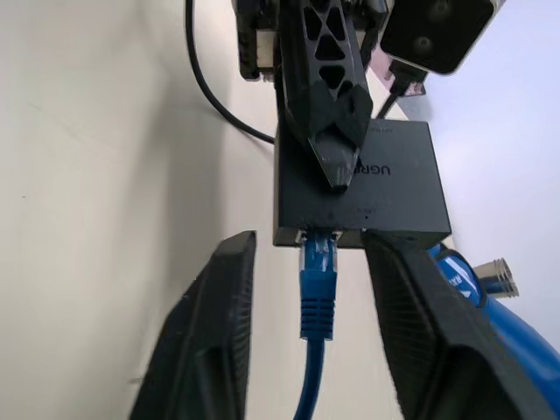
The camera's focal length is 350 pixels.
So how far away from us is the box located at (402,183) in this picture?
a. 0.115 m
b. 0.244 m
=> a
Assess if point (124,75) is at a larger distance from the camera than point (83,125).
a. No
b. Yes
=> b
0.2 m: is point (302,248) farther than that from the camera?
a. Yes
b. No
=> b
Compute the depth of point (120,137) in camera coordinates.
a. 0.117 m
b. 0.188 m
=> b
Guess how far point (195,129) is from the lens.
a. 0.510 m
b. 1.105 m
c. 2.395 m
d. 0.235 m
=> d
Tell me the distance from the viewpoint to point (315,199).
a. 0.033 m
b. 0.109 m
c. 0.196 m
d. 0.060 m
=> b
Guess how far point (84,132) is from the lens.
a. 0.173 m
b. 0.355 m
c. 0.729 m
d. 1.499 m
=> a
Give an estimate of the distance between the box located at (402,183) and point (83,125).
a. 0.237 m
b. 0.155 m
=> b
